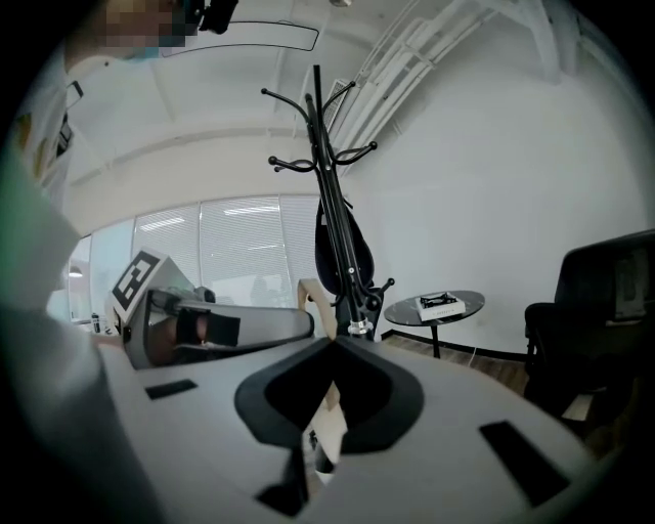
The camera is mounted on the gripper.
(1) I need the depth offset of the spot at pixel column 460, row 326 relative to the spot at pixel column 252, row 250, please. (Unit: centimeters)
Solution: -50
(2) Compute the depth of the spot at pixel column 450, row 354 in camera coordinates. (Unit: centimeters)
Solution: 125
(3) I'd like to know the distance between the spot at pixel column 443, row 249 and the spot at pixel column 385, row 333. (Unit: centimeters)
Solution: 159
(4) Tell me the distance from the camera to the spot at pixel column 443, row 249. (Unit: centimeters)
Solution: 135
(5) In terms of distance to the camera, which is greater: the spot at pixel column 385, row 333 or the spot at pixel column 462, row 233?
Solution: spot at pixel column 385, row 333
